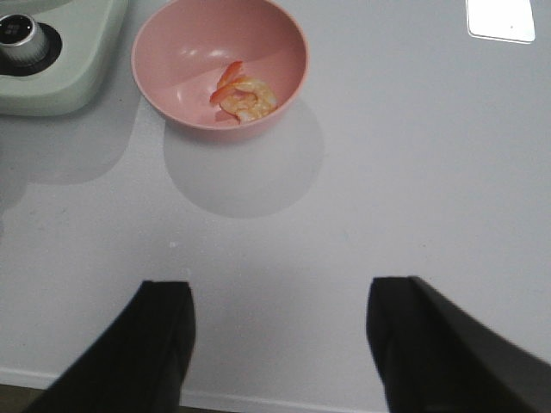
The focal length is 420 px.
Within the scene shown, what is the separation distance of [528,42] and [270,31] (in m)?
0.261

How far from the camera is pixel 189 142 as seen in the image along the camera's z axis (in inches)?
14.17

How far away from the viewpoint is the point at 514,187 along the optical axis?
0.356m

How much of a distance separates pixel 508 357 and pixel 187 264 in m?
0.264

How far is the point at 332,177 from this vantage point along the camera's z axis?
35.3 centimetres

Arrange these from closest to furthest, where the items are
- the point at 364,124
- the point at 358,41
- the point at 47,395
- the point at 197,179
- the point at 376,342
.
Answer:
the point at 47,395, the point at 376,342, the point at 197,179, the point at 364,124, the point at 358,41

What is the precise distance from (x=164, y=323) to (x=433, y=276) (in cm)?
27.7

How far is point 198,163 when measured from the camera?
1.158 ft

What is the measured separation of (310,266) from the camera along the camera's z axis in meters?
0.323

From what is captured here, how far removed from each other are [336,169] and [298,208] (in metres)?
0.049

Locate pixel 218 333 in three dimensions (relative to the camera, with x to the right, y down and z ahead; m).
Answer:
(-0.039, 0.097, 0.302)

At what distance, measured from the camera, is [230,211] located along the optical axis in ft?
1.108

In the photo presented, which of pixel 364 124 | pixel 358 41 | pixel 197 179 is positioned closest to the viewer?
pixel 197 179

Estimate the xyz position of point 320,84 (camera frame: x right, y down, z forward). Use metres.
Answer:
(0.044, -0.102, 0.387)

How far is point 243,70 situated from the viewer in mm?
372

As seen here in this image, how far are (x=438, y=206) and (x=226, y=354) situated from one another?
20.1 centimetres

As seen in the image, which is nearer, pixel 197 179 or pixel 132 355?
pixel 132 355

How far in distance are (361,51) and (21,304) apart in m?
0.353

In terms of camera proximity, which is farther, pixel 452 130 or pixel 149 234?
pixel 452 130

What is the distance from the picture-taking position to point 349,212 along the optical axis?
0.341m

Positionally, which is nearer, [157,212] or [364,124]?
[157,212]

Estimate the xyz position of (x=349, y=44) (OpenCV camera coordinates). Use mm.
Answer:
(74, -145, 407)

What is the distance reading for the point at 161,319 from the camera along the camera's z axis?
3.59 inches
